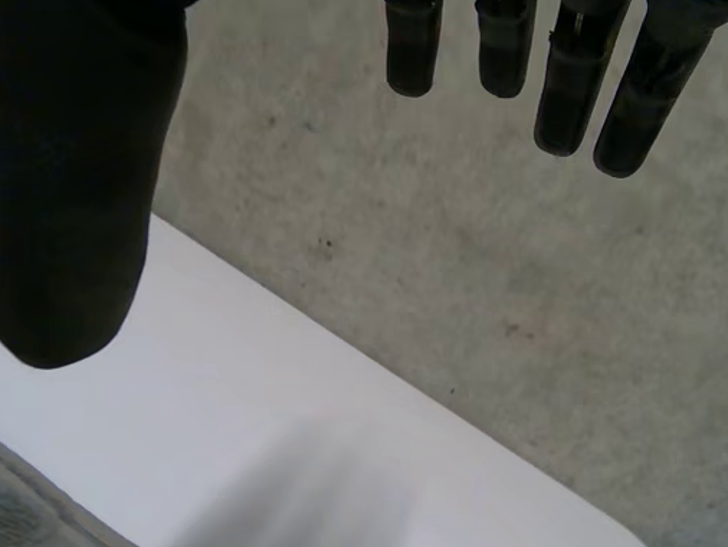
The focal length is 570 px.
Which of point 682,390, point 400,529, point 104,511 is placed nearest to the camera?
point 104,511

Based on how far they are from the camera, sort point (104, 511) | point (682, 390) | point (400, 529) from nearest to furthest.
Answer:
point (104, 511) → point (400, 529) → point (682, 390)

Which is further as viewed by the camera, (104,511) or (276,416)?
(276,416)

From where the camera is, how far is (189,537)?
0.277 m

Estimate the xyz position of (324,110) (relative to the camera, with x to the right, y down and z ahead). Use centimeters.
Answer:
(-3.8, -16.0, 56.1)

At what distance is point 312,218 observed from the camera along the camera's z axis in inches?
22.92

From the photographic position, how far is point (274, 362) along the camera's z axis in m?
0.479

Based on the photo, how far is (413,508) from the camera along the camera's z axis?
395mm

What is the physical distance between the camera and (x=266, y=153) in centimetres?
58.4

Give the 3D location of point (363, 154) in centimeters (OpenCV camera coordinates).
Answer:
(0.0, -11.6, 55.8)

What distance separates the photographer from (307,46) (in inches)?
21.85

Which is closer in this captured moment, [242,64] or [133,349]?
[133,349]

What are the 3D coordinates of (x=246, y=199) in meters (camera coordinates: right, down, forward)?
(-0.121, -0.077, 0.598)

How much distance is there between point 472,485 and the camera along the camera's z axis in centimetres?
46.2

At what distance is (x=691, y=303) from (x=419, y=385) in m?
0.270

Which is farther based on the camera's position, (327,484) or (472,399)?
(472,399)

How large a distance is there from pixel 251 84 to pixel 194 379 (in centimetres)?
31.7

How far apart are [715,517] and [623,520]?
0.086 metres

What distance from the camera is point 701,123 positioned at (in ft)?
1.560

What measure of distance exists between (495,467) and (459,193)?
0.259 m

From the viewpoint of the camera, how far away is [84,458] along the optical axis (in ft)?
0.945

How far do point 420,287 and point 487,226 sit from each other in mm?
88

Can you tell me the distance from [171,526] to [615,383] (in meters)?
0.421
